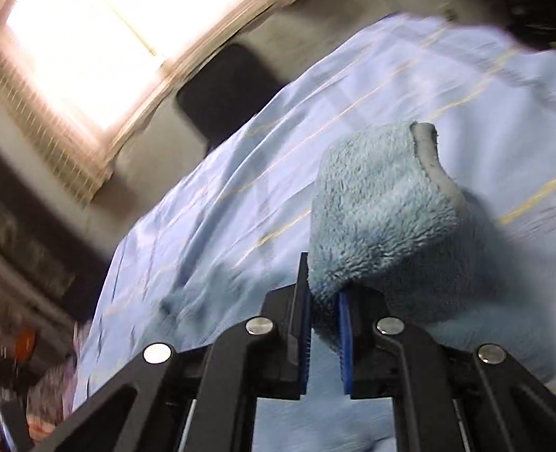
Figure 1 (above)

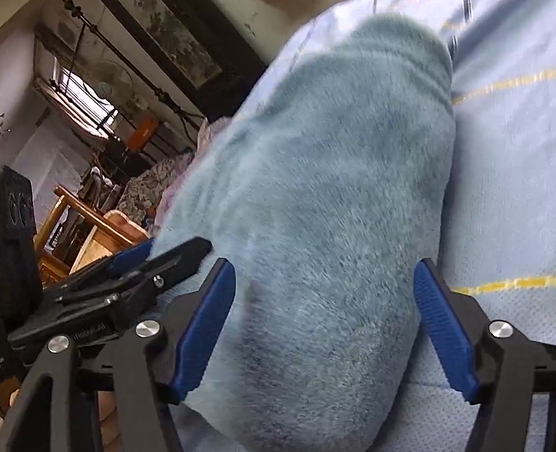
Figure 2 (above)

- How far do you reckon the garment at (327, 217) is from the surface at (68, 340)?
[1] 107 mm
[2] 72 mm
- 1
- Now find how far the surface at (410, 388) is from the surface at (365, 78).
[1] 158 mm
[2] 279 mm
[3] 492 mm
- 1
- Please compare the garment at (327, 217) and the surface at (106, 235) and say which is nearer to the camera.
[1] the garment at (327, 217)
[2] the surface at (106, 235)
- 1
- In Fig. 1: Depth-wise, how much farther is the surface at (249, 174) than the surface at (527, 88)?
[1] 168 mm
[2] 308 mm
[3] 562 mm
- 2
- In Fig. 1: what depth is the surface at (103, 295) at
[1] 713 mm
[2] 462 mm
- 1
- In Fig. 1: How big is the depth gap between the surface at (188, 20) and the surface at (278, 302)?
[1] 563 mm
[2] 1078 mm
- 2
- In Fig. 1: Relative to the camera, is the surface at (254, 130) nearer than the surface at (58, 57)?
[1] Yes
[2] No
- 1
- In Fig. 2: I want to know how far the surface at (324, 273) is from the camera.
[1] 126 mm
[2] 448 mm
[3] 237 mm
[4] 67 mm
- 1
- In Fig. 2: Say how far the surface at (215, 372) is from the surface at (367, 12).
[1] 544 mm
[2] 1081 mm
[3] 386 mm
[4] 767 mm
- 1
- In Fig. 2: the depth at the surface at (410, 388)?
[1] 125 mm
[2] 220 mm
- 1
